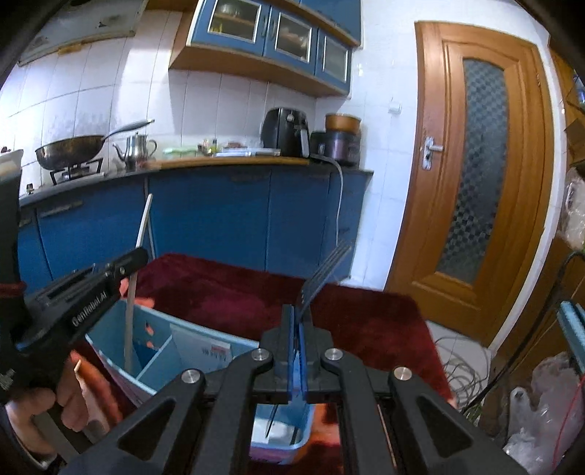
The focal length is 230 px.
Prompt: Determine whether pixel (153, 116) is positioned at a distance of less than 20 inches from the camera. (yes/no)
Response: no

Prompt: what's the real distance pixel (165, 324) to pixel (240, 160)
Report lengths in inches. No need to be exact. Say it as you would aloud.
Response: twenty-five inches

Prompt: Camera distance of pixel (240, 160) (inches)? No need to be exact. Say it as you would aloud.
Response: twenty-six inches

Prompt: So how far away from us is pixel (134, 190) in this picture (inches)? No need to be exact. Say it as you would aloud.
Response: twenty inches

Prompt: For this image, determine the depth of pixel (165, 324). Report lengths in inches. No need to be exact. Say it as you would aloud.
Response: six inches

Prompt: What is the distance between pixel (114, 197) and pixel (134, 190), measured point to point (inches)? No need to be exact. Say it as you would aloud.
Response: three inches

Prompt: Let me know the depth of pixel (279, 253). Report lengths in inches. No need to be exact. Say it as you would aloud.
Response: forty inches

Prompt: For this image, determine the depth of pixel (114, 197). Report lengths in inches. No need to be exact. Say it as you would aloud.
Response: eighteen inches

